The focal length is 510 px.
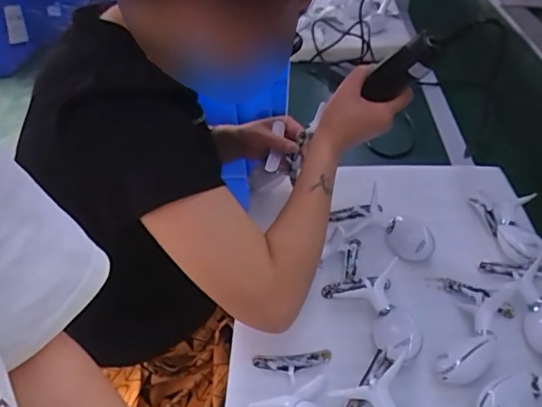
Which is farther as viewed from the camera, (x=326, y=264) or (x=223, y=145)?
(x=223, y=145)

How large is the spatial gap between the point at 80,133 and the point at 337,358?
350 mm

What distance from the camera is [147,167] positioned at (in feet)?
1.761

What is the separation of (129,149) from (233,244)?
13.8 centimetres

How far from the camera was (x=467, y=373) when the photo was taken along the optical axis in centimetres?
50.4

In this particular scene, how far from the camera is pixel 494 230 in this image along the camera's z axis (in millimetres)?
691

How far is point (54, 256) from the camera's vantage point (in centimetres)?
31.1

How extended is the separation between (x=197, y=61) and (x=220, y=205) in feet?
0.902

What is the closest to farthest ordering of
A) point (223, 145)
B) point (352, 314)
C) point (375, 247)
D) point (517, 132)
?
point (352, 314), point (375, 247), point (223, 145), point (517, 132)

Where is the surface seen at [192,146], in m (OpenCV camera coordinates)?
(-0.076, -0.056, 0.518)

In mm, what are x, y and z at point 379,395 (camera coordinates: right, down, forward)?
(103, 183, 479)

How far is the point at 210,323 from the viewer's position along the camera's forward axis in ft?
2.464

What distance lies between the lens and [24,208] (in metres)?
0.282

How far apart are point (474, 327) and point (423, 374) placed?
0.081 m

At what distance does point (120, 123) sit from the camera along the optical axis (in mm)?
515

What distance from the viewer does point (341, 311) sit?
2.018 feet

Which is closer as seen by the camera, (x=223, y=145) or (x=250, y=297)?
(x=250, y=297)

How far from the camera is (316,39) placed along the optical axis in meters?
1.282

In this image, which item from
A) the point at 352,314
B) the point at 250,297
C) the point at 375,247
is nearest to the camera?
the point at 250,297

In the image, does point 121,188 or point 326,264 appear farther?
point 326,264

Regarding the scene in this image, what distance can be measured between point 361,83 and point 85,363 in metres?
0.411

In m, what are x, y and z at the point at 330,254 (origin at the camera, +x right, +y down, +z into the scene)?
(0.076, 0.065, 0.652)
